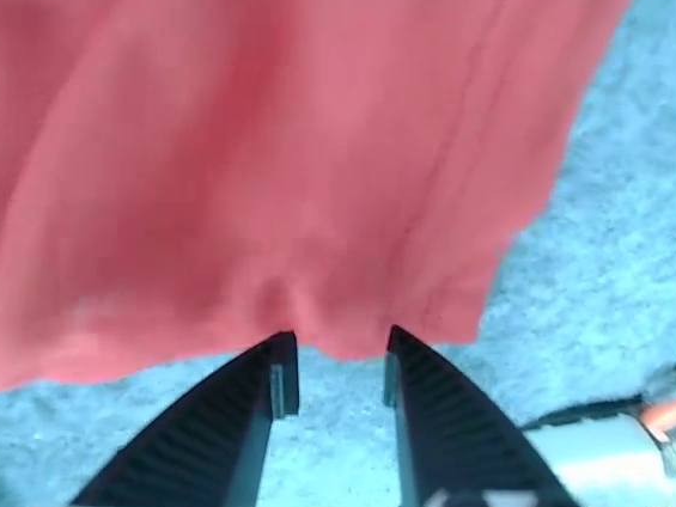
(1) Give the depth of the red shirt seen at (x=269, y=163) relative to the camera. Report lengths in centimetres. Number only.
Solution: 10.7
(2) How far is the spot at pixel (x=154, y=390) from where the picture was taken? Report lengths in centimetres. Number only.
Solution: 14.3
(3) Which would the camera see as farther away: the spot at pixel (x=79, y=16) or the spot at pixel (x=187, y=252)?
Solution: spot at pixel (x=187, y=252)
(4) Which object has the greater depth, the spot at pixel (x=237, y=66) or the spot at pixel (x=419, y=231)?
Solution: spot at pixel (x=419, y=231)
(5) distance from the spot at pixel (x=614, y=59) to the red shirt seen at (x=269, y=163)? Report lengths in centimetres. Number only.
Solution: 7.3
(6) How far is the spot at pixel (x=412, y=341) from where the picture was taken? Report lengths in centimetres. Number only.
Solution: 12.5
